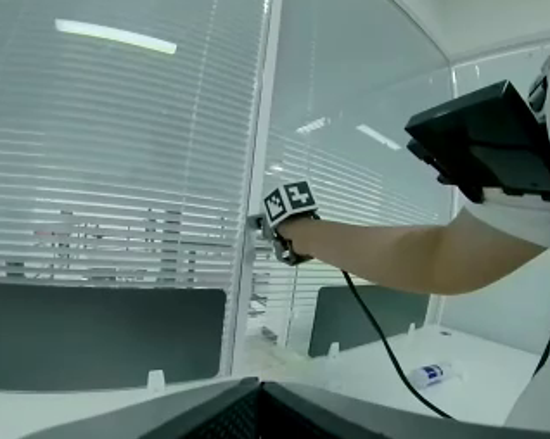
[request] Looking at this photo, is the spot at pixel (x=429, y=296) farther from the camera than the spot at pixel (x=287, y=355)?
[reply] yes
[request] Please tell me the depth of the spot at pixel (x=450, y=365) as seen from the camera.
[reply] 64.9 centimetres
[request] Where along the depth axis is the spot at pixel (x=35, y=369), counting from the camera?
[reply] 34.6 centimetres
[request] distance from camera to the spot at pixel (x=118, y=216)?
[reply] 50.1 centimetres
[request] How far away does the spot at pixel (x=239, y=322) sit from the point where this was shot?
[reply] 62.2 centimetres
[request] Tell me the distance between the camera and the spot at pixel (x=38, y=171).
[reply] 41.0 centimetres
